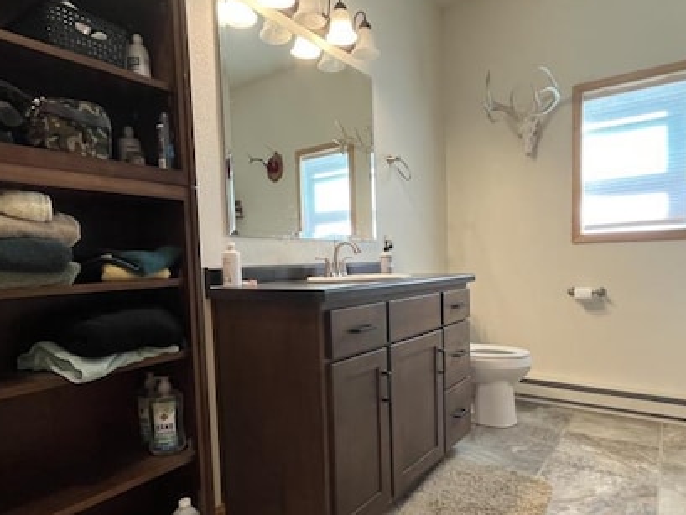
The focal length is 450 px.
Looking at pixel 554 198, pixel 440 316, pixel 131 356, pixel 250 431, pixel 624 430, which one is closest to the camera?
pixel 131 356

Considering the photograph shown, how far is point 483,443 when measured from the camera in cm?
216

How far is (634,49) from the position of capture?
2.44 meters

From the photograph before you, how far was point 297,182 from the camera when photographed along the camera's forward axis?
202 cm

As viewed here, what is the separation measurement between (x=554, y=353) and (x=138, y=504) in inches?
92.5

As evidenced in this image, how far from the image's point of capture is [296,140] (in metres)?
2.04

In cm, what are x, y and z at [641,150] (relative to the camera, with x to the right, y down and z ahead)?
(166, -59, 245)

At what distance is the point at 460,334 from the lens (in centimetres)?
202

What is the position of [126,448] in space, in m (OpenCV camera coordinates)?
(-0.65, 0.58, 1.36)

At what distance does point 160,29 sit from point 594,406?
9.07 ft

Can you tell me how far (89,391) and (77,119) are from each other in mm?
755

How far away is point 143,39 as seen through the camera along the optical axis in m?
1.40

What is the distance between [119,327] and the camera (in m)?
1.16

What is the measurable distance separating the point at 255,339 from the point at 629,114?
239 centimetres

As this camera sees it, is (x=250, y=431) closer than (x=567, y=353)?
Yes

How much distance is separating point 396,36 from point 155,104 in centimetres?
174

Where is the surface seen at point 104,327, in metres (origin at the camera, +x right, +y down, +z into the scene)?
(-0.58, 0.18, 1.13)

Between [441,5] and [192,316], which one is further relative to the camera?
[441,5]

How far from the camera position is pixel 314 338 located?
1.29m

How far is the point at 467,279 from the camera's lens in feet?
6.70

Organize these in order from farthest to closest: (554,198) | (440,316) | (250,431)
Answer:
1. (554,198)
2. (440,316)
3. (250,431)

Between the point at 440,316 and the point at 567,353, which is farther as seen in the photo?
the point at 567,353

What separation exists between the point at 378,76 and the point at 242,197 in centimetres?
119
